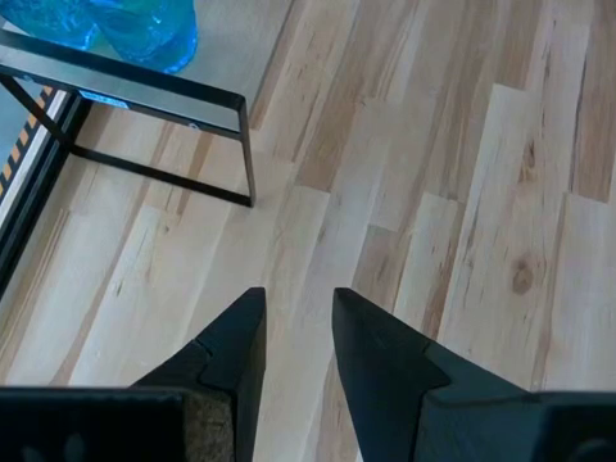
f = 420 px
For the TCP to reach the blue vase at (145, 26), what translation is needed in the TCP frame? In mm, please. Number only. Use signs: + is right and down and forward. (-81, -87, 169)
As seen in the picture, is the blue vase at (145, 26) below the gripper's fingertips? no
